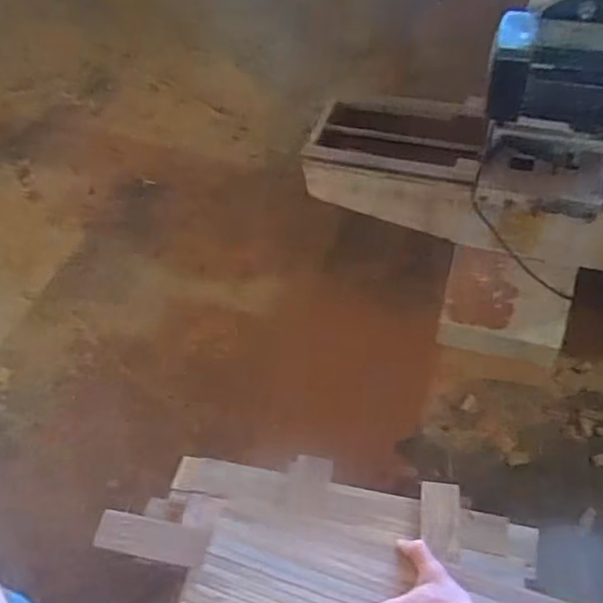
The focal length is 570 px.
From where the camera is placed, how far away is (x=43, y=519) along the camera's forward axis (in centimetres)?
127.1

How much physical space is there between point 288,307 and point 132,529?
109.4cm

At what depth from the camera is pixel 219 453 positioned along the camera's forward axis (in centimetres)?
157.0

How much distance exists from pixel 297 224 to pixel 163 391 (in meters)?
0.643

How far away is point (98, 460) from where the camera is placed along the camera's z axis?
146.0 cm

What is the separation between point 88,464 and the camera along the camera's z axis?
1442 mm

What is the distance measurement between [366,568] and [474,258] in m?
0.955

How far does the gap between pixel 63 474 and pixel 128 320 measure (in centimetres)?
49.9

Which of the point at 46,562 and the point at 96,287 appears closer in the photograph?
the point at 46,562

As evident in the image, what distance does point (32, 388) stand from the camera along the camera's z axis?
5.165 ft

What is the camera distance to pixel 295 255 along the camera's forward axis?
177.6cm

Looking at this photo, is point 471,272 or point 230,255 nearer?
point 471,272

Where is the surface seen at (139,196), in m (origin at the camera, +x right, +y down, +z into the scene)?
(-0.562, -0.363, 2.014)

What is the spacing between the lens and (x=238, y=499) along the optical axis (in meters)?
0.689

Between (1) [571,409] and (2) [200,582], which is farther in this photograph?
(1) [571,409]

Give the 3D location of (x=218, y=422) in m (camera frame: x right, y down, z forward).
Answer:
(-0.237, 0.345, 1.612)

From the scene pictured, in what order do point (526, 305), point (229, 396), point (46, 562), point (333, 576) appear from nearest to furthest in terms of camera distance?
point (333, 576)
point (46, 562)
point (526, 305)
point (229, 396)

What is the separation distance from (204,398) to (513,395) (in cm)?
84.8

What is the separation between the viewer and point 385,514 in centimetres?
69.6

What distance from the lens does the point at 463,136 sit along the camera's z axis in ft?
4.540

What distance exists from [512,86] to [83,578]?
1.305 metres

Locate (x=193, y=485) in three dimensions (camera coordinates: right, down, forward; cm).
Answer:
(-14.4, 24.4, 74.8)

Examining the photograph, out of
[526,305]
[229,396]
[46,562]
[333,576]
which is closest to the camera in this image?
[333,576]
